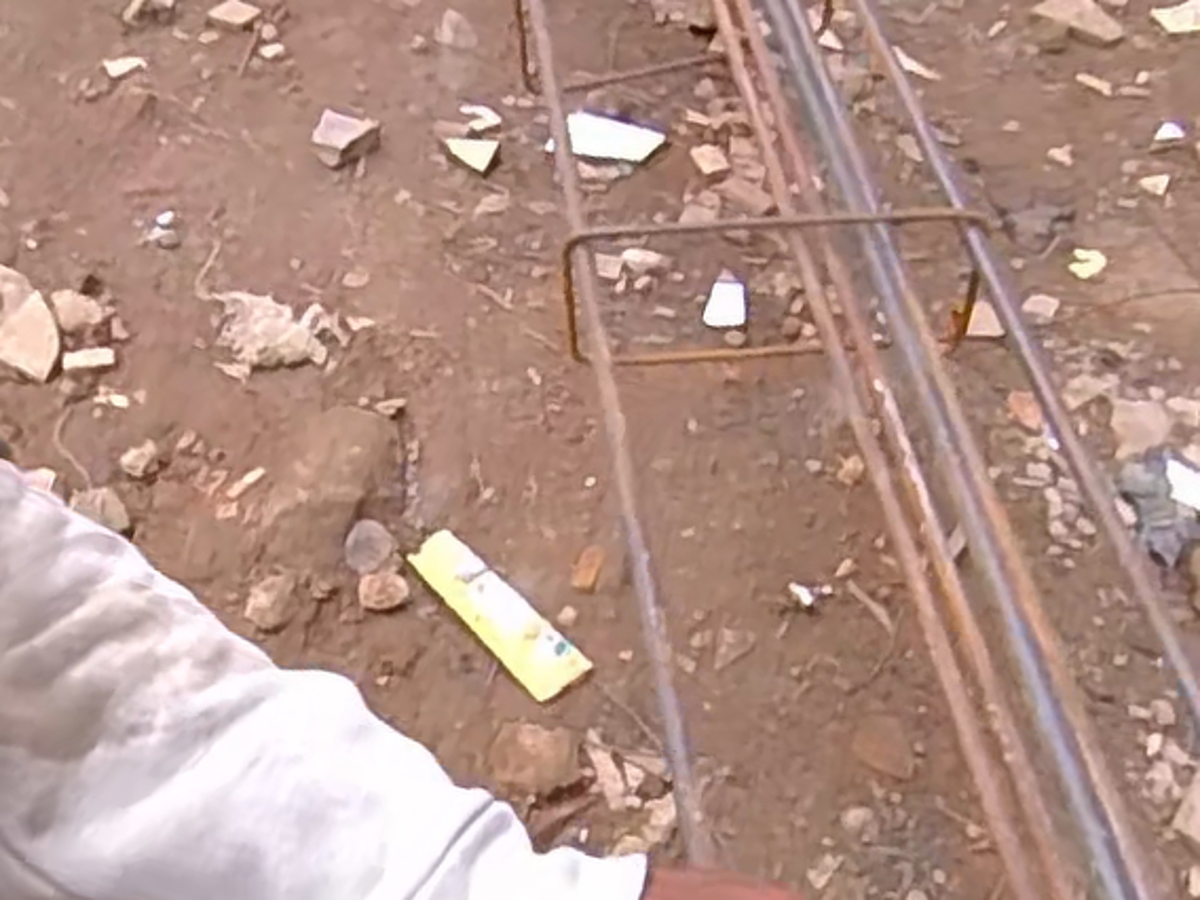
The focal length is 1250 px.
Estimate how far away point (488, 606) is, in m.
0.65
